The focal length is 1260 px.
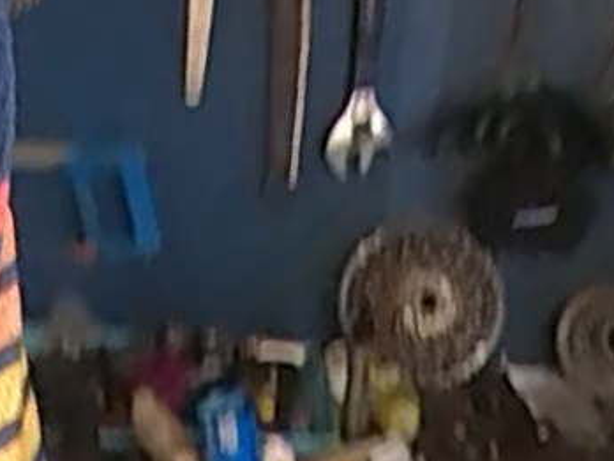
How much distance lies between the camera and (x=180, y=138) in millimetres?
1419

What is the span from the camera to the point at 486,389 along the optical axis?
5.025ft

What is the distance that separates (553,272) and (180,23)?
1.791ft

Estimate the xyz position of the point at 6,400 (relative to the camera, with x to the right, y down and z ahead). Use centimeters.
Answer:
(-9.4, 5.3, 39.0)

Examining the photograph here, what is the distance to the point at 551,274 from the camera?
1556mm

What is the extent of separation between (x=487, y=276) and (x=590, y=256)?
13.6 centimetres

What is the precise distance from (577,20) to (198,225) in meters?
0.485

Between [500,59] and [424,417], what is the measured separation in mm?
409

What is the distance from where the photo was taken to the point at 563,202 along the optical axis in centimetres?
147.5

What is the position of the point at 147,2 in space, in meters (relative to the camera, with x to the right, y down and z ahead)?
(-0.177, -0.253, 1.388)

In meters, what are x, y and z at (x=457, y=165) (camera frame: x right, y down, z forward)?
(0.171, -0.074, 1.438)

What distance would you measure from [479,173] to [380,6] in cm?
22.1

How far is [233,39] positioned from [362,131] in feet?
0.592

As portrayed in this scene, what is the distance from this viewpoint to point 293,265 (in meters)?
1.482

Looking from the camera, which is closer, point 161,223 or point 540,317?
point 161,223

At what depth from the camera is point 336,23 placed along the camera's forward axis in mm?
1418

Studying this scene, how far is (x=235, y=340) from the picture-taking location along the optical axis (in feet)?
4.838

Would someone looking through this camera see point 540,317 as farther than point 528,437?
Yes

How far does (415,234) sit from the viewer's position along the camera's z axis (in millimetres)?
1494

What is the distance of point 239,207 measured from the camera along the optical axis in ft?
4.733
